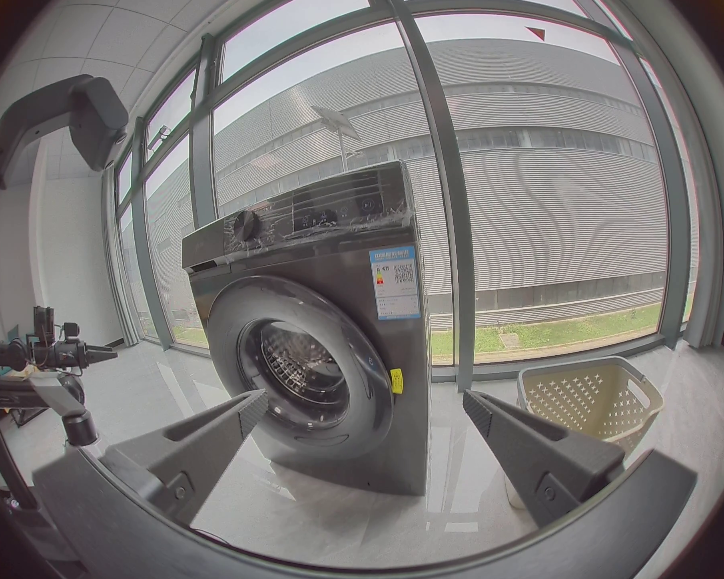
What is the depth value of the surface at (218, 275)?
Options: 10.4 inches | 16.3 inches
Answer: 16.3 inches
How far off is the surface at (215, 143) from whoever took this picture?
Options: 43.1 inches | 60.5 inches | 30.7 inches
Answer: 43.1 inches
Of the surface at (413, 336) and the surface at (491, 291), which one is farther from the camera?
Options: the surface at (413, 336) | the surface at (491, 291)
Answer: the surface at (491, 291)
